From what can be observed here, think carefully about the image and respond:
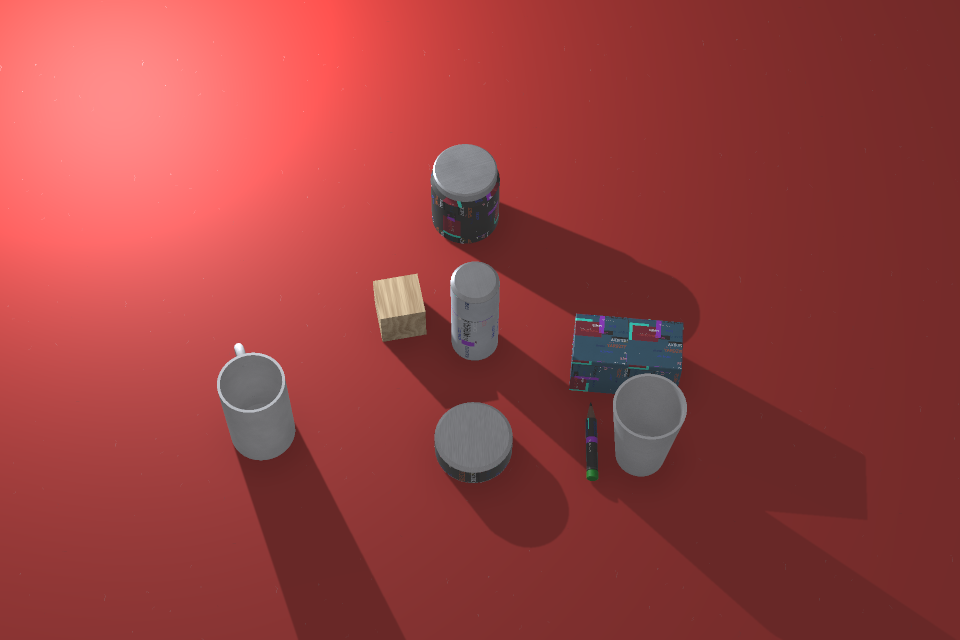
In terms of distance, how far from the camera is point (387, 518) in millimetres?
1728

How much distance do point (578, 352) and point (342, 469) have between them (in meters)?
0.288

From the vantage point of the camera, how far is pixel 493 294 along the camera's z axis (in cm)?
171.9

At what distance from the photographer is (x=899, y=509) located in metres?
1.737

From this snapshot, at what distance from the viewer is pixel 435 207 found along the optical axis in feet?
6.138

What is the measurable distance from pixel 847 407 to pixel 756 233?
24.7 cm

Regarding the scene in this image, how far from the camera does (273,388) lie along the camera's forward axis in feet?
5.760

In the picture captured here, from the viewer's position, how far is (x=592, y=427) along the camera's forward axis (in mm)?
1771

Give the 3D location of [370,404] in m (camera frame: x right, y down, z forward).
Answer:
(-0.123, 0.095, 1.798)

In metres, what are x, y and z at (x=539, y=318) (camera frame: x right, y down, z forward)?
(0.069, -0.002, 1.856)

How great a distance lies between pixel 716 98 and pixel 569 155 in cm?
20.8

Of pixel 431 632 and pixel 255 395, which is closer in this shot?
pixel 431 632

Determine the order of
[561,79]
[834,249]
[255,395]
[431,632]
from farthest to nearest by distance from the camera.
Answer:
[561,79]
[834,249]
[255,395]
[431,632]

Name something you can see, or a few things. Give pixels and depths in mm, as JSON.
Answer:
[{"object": "can", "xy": [475, 310], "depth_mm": 1727}, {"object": "cup", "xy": [649, 417], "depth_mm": 1750}]

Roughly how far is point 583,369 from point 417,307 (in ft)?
0.656

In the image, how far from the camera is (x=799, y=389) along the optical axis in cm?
181.1

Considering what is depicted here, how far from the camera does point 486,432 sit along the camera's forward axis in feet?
5.716

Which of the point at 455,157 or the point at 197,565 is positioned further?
the point at 455,157
